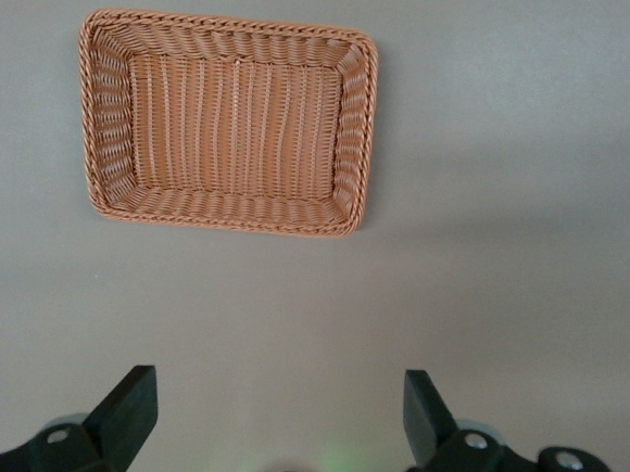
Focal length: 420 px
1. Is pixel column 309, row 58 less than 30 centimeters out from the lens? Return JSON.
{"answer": false}
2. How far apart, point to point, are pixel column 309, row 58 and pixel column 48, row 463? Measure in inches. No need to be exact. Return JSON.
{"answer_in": 20}
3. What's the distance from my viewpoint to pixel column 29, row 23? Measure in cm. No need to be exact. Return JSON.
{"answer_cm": 52}
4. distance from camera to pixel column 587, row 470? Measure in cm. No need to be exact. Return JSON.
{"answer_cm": 9}
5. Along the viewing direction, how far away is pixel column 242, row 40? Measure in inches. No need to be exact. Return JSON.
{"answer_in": 19}
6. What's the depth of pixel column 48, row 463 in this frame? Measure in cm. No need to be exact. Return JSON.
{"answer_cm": 10}
